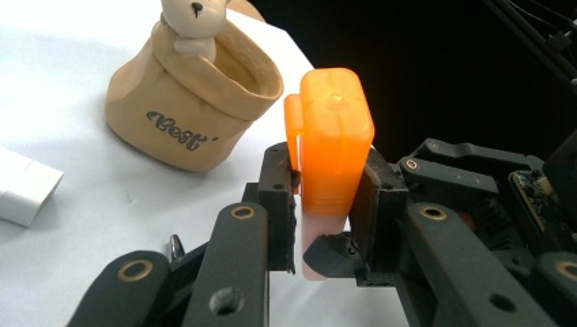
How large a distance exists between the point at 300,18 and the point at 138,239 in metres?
1.207

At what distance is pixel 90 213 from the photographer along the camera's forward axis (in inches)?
5.62

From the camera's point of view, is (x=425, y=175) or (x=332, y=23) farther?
(x=332, y=23)

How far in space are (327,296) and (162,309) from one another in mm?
182

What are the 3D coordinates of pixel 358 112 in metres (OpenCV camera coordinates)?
(0.018, -0.013, 0.077)

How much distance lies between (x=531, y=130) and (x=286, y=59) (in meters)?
0.865

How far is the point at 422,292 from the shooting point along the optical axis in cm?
7.1

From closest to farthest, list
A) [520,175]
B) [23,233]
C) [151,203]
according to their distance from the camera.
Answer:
[23,233], [520,175], [151,203]

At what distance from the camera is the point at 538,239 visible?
0.401ft

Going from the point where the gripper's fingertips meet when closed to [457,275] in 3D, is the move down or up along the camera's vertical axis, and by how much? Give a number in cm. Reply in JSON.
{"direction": "down", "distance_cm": 1.8}

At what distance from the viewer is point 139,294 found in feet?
0.166

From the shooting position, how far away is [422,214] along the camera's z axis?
0.230 ft

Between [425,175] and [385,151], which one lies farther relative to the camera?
[385,151]

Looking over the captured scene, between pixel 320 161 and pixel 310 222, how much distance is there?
29 millimetres

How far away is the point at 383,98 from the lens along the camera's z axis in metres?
1.090

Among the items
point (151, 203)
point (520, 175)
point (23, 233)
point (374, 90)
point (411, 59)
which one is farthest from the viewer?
point (374, 90)

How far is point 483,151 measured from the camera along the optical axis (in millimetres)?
150

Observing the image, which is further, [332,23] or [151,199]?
[332,23]

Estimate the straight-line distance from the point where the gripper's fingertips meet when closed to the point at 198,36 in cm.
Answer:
8.2

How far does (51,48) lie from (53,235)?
4.97 inches

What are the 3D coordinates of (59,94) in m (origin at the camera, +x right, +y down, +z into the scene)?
(-0.132, -0.040, 0.169)

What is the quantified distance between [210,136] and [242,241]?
4.73 inches

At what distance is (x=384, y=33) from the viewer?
103.3 cm

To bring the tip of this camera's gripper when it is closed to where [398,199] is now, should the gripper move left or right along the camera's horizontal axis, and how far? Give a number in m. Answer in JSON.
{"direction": "right", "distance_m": 0.019}

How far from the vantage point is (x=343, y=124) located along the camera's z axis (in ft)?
0.246

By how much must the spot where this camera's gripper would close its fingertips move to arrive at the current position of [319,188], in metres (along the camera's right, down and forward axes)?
(-0.001, 0.006, -0.022)

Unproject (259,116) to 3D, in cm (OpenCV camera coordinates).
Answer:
(-1.7, -2.8, 17.5)
